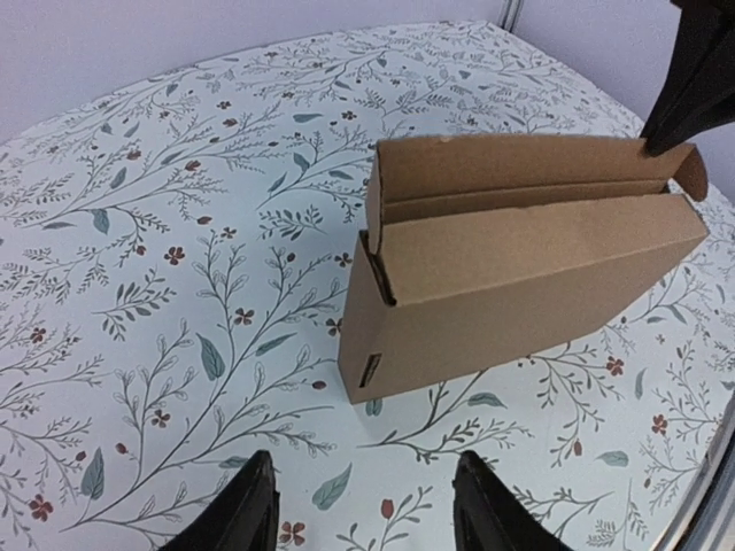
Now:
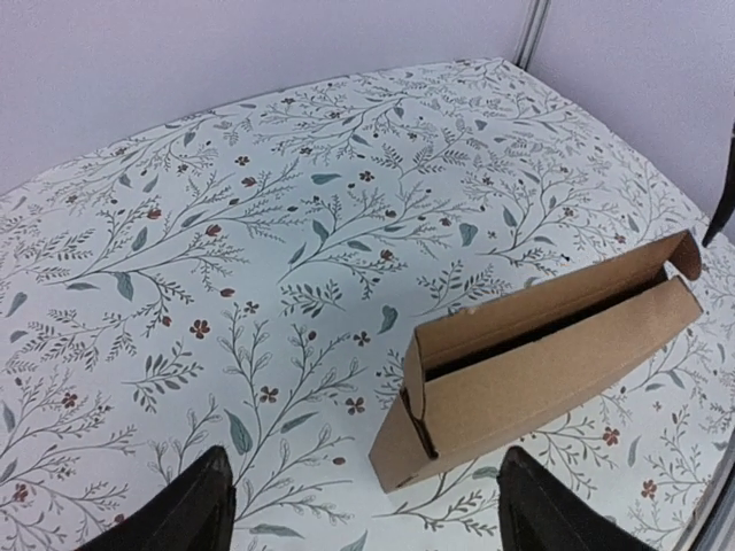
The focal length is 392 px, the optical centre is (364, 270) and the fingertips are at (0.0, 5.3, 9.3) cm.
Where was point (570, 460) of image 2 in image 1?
[573, 389]
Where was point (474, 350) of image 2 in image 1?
[452, 210]
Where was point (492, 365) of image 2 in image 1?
[467, 220]
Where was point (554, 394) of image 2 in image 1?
[540, 264]
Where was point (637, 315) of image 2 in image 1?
[637, 214]
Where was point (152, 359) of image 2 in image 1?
[124, 288]
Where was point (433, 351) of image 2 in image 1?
[401, 196]
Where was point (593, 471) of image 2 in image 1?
[599, 401]
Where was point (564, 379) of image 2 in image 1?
[552, 251]
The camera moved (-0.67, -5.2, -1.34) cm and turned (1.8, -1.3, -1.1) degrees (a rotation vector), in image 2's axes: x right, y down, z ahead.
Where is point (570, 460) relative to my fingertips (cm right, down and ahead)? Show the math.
Match in image 1: (573, 389)
Lens distortion: too large to triangulate
Depth ≈ 24.9 cm
Right of the camera ≈ 15.8 cm
Down from the camera ≈ 14.7 cm
Offset = (right, down, depth) - fingertips = (15.8, 14.7, 24.9) - (0.0, 5.3, 9.3) = (15.8, 9.4, 15.6) cm
Would the fingertips close on that exact spot? no
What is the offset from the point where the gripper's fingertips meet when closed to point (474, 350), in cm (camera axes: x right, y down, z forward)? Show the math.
Match in image 1: (452, 210)
Lens distortion: small
With the camera's turn undone = (452, 210) rotated by (-1.8, 1.3, 1.1) degrees = (462, 224)
Shift in y = 224 - 350 = -126 px
Pixels from centre = 224 - 270 = -46 px
Depth = (focal length * move down - pixels from centre * move ahead) / shift = (392 * (-5.2) - (-46) * (-1.34)) / (-126) = (-2038.4 - 61.64) / (-126) = -2100.04 / (-126) = 16.7 cm
Right of the camera ≈ 4.9 cm
Down from the camera ≈ 3.6 cm
Offset = (right, down, depth) - fingertips = (4.9, 3.6, 16.7) - (0.0, 5.3, 9.3) = (4.9, -1.7, 7.4) cm
Would the fingertips close on that exact spot? no
